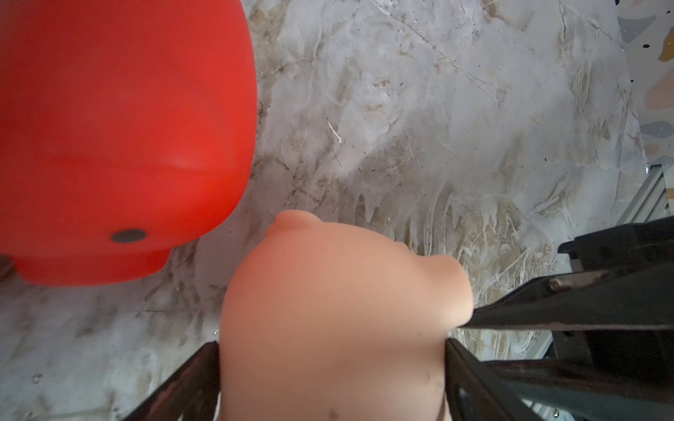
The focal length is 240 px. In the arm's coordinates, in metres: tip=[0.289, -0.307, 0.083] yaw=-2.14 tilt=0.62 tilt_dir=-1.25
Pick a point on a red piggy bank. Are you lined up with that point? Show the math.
Red piggy bank: at (94, 198)
Going straight down, the gripper lands at: (333, 352)
Error right in the image ≈ -0.065 m
Error up in the image ≈ 0.055 m
Image right, in the arm's axes = (cos(yaw), sin(yaw)) = (cos(-2.14), sin(-2.14)) = (-0.539, -0.842)
Image up, in the arm's axes = (-sin(yaw), cos(yaw)) = (0.842, -0.539)
Move = error right × image right + error up × image up = -0.065 × (-0.539, -0.842) + 0.055 × (0.842, -0.539) = (0.081, 0.025) m
New position = tip + move = (0.289, -0.307) + (0.081, 0.025) = (0.370, -0.282) m
Distance to move = √(0.081² + 0.025²) = 0.085 m
Lined up (within 0.02 m)? 0.085 ≥ 0.02, so no
